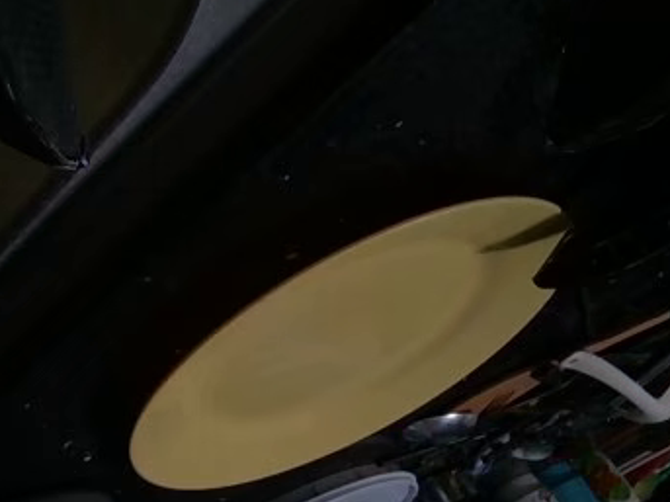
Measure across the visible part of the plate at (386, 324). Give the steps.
True size ≈ 16.9 cm
Opposite edges: (135, 468), (546, 233)
Size in pixels = √((546 − 135)² + (468 − 233)²) = 473 px
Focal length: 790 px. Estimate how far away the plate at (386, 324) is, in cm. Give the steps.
Depth = focal length × true size / size in pixels = 790 × 16.9 / 473 = 28.2 cm
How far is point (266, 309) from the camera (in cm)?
25.0
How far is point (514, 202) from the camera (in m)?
0.256
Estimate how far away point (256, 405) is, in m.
0.313
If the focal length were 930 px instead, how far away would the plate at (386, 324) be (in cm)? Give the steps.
Depth = focal length × true size / size in pixels = 930 × 16.9 / 473 = 33.2 cm
